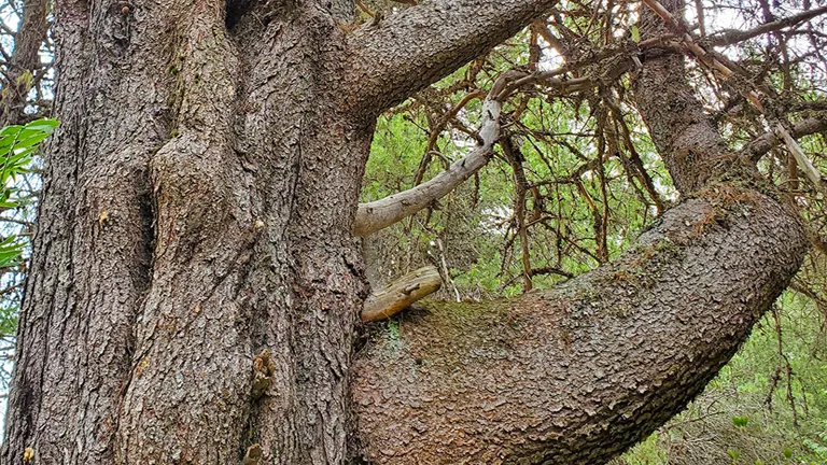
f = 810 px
is the camera less than 1 m away from the curved branch seen at column 578, row 346
a. No b. Yes
=> a.
For this image, determine the depth of the bare branch seen at column 435, row 185.
a. 1.72 m b. 3.00 m
=> b.
Compute the depth of the grey weathered wood seen at column 402, row 294 in camera coordinates.
a. 2.44 m b. 1.23 m
=> a.
depth of the point at column 458, row 14
a. 5.38 m b. 2.64 m
=> b.
Depth to the point at column 272, row 243, please.
a. 10.19 m b. 21.76 m c. 2.23 m d. 4.77 m
=> c.
how far is the point at column 624, row 304 from the bare branch seen at column 435, row 185 in real life
a. 0.47 m b. 0.89 m
=> b.
How far is the point at column 59, row 210 from where the picture was taken?
a. 2.23 m b. 1.05 m
=> a.
Depth of the point at column 624, row 304 from the viewer?
a. 4.46 m b. 2.41 m c. 8.25 m d. 15.27 m
=> b.
